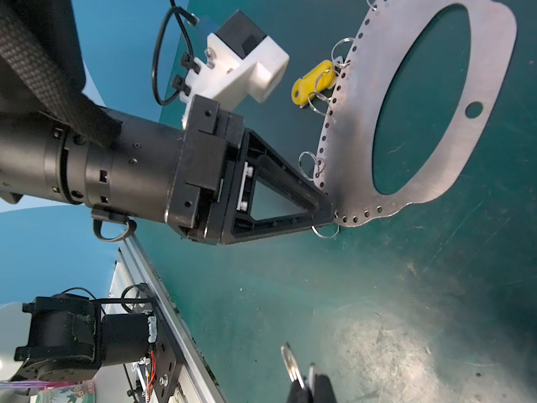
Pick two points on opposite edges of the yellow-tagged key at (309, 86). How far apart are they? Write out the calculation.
Physical size ≈ 4.6 cm
Edges: (292, 100), (334, 67)
Size in the image = √((334 − 292)² + (100 − 67)²) = 53 px
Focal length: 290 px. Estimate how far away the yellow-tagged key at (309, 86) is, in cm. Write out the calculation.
Distance = focal length × physical size / size in the image = 290 × 4.6 / 53 = 25.2 cm
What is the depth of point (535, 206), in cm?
13.5
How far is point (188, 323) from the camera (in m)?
0.37
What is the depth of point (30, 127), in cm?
13.2
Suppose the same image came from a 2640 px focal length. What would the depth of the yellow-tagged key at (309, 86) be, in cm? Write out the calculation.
Distance = focal length × physical size / size in the image = 2640 × 4.6 / 53 = 229.1 cm
